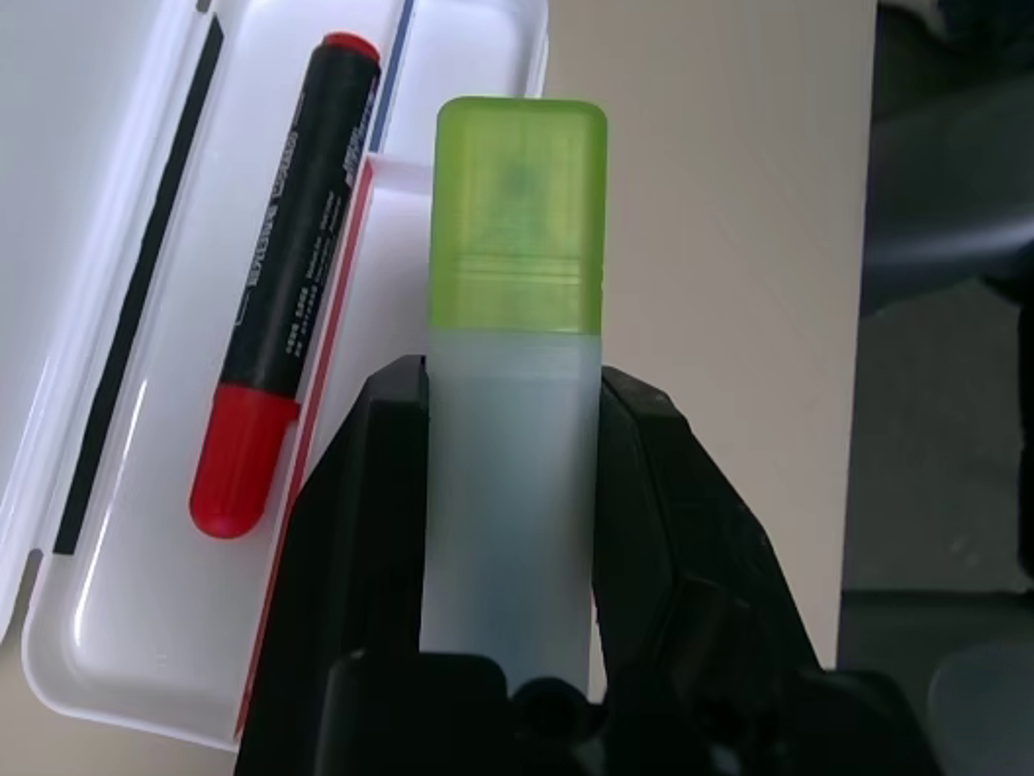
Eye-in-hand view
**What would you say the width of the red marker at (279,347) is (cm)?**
Approx. 1.6 cm.

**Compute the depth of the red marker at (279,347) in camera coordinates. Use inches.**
Approx. 6.7 in.

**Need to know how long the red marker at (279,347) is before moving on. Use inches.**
Approx. 4.8 in.

